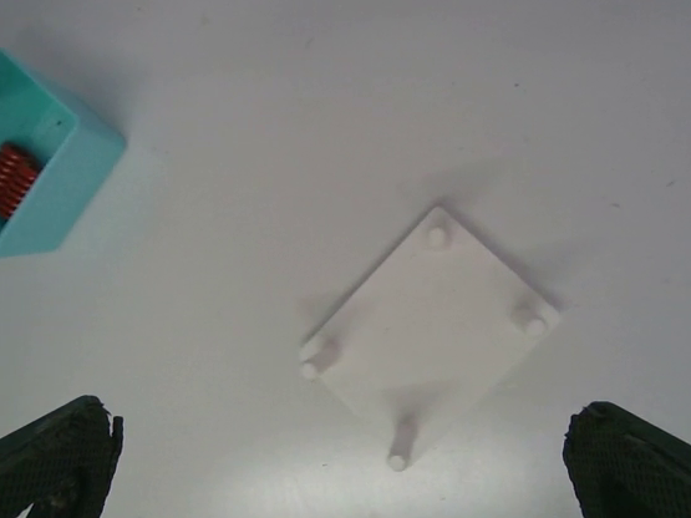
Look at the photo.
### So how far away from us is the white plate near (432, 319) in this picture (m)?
0.363 metres.

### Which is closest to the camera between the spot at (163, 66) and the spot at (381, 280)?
The spot at (381, 280).

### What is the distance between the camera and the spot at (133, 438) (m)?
0.424 metres.

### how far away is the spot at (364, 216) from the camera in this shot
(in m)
0.385 metres.

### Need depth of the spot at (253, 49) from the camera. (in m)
0.411 metres.

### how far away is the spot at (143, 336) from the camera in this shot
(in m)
0.424 metres.

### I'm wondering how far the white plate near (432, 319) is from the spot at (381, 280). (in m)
0.047 metres.

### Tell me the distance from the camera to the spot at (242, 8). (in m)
0.415 metres.

